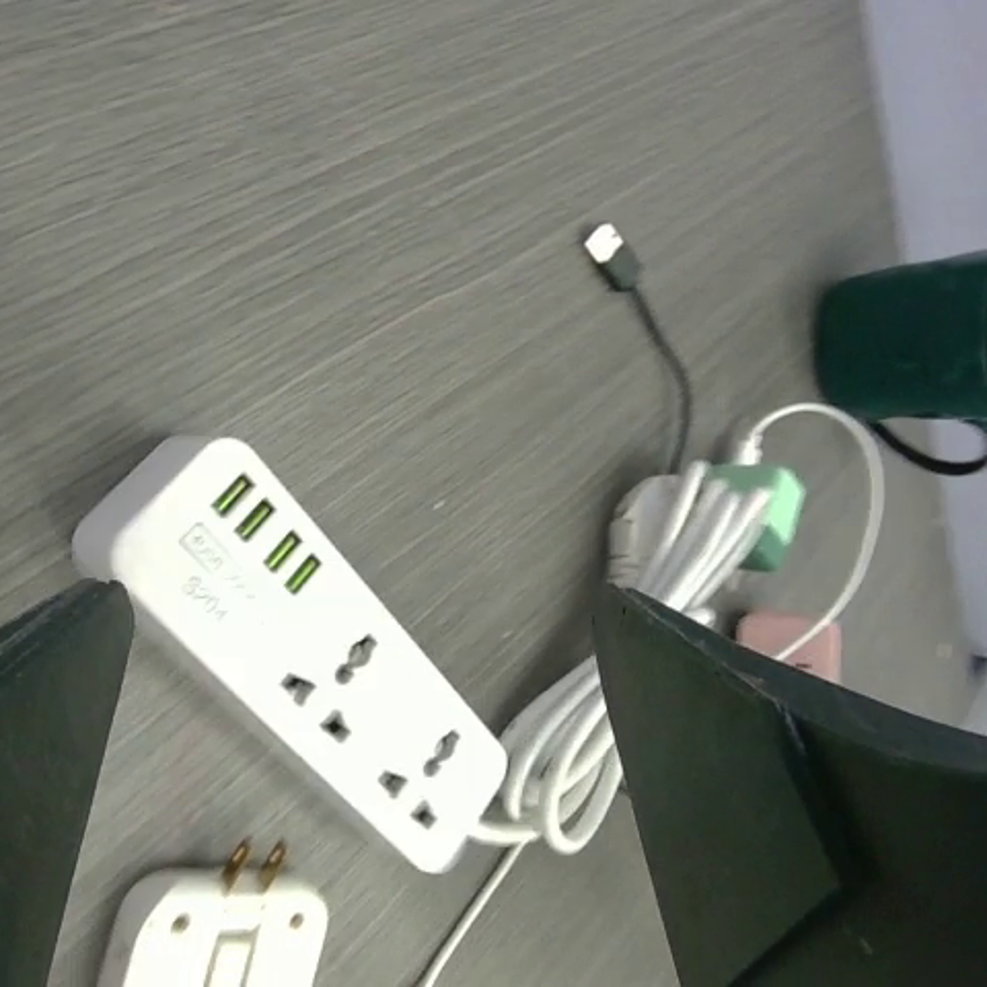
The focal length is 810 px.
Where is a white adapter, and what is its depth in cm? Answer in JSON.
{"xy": [233, 576], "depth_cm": 21.5}
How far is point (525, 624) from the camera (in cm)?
32.7
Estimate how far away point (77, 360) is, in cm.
21.8
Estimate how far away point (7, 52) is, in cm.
20.3
